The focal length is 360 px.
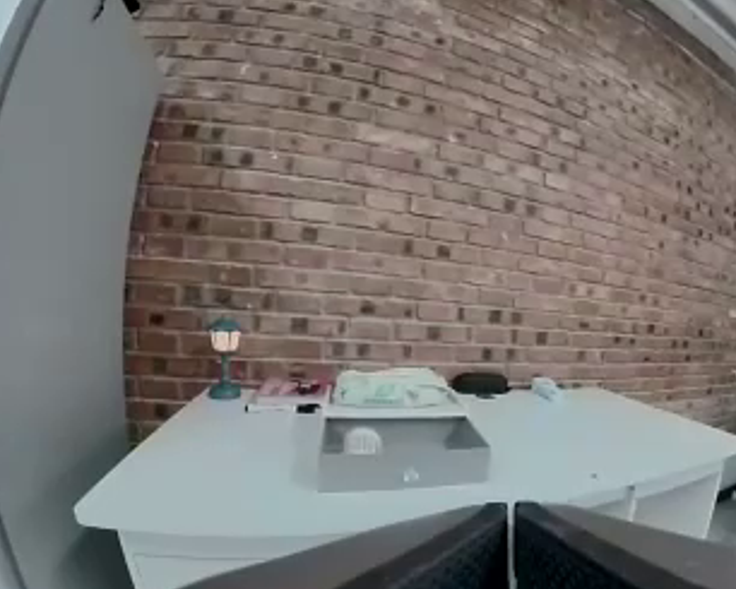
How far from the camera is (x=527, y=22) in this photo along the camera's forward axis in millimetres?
1070

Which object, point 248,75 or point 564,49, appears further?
point 564,49

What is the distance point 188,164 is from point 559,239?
3.574ft

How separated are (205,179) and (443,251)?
65.3cm

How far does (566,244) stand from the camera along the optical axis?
3.534 ft

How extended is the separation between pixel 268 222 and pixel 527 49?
1017mm

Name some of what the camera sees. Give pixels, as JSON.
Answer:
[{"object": "box", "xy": [395, 445]}]

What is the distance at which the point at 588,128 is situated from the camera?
1.095 m

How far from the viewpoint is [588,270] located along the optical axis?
3.567ft

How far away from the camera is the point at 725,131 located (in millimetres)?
1219

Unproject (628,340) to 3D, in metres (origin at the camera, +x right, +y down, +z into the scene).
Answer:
(0.959, 0.162, 1.112)

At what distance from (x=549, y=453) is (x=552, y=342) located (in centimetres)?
60.7

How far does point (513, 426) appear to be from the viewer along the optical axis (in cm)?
69.3

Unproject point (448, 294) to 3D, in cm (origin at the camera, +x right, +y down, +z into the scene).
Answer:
(22.4, -0.2, 102.8)

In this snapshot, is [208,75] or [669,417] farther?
[208,75]

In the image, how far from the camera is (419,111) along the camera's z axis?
101.9 centimetres

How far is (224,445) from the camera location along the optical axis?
0.603 metres

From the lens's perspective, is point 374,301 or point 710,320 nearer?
point 374,301
